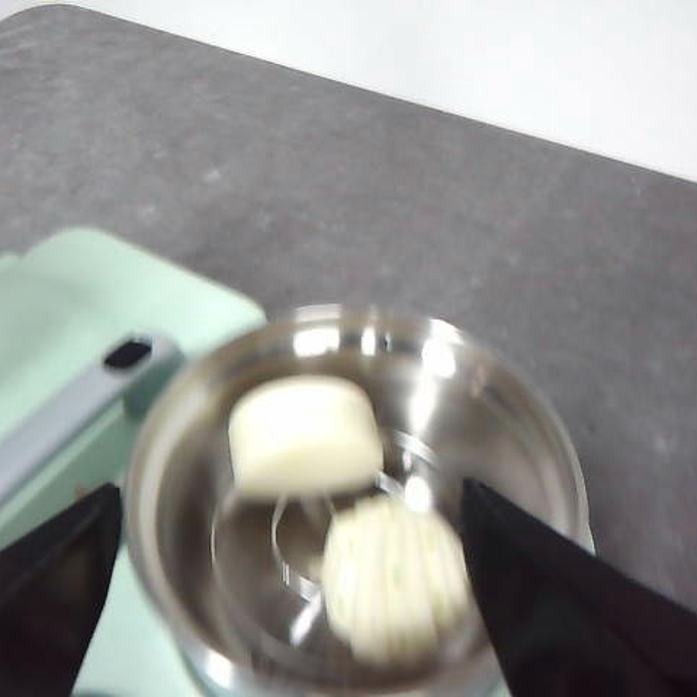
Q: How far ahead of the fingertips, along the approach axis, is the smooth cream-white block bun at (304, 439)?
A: Around 4.6 inches
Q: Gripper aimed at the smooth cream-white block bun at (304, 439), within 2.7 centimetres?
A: No
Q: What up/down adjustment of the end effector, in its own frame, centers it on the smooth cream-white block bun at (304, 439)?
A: Down: 2.0 inches
